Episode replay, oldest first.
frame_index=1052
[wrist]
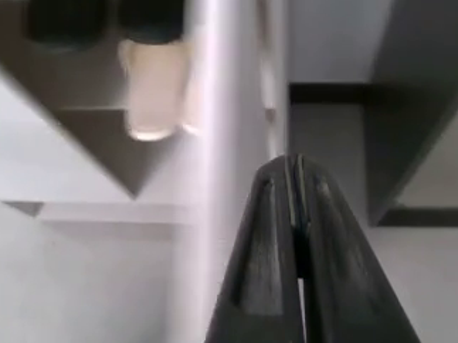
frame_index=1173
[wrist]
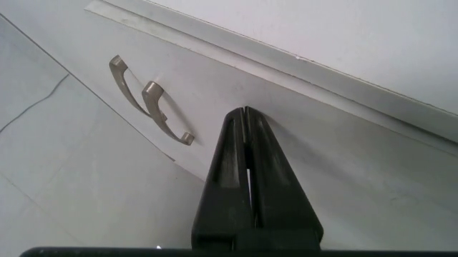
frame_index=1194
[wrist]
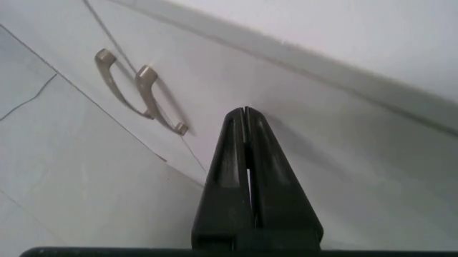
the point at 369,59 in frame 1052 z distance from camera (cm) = 89.6
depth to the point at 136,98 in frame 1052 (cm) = 62.7
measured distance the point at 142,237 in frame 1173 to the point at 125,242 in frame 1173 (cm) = 5.6
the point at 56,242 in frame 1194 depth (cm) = 72.7
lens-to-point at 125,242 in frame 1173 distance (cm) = 69.7
